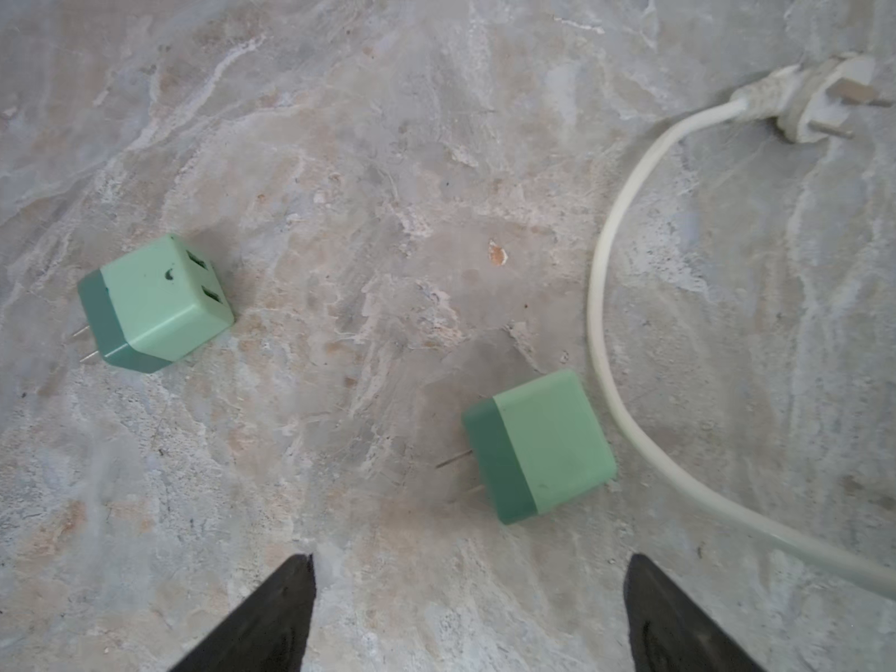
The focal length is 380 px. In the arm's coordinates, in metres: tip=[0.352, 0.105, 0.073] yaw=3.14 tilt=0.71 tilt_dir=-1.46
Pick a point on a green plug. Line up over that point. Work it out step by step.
Green plug: pixel (152, 299)
Where the gripper would land: (470, 532)
Gap right in the picture ≈ -0.127 m
Gap up in the picture ≈ 0.088 m
Picture right, in the arm's axes = (cos(yaw), sin(yaw)) = (cos(3.14), sin(3.14)) = (-1.000, 0.002)
Picture up, in the arm's axes = (-sin(yaw), cos(yaw)) = (-0.002, -1.000)
Move = gap right × picture right + gap up × picture up = -0.127 × (-1.000, 0.002) + 0.088 × (-0.002, -1.000) = (0.127, -0.088) m
New position = tip + move = (0.352, 0.105) + (0.127, -0.088) = (0.479, 0.017) m
Distance to move = √(0.127² + (-0.088)²) = 0.155 m
Lined up to begin with (within 0.02 m)? 0.155 ≥ 0.02, so no
